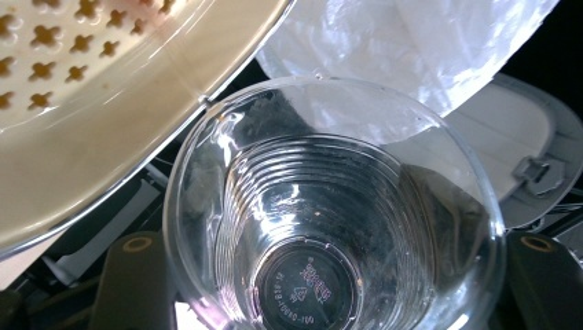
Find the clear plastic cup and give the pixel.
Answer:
(330, 227)

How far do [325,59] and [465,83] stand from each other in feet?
0.320

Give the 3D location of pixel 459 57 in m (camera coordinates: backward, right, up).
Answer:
(-0.193, 0.110, 0.070)

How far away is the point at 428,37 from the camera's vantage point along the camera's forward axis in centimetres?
19.4

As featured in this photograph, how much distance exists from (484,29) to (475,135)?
0.231 metres

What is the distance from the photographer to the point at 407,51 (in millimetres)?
201

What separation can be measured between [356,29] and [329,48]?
23 mm

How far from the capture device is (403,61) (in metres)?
0.205

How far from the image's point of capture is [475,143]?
0.380 metres

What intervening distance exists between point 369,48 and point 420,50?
3.3cm

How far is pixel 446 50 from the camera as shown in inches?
7.61

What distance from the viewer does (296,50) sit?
0.749ft

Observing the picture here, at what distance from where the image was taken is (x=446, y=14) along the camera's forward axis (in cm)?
18.6

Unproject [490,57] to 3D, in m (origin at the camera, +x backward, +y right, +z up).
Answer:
(-0.192, 0.129, 0.070)

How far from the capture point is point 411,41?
0.649 ft
